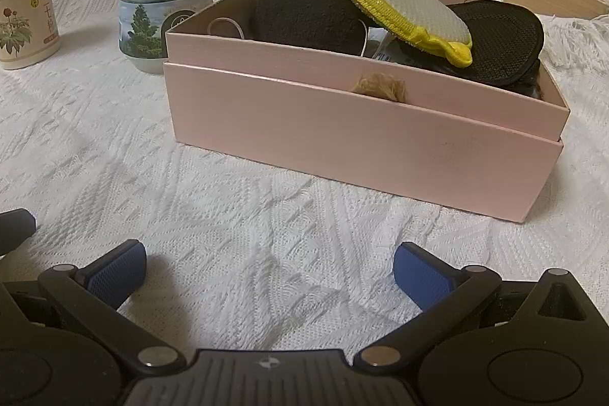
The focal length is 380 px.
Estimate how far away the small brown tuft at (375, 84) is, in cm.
16.0
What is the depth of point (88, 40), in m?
0.358
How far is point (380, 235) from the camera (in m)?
0.161
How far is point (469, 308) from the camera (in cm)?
6.7
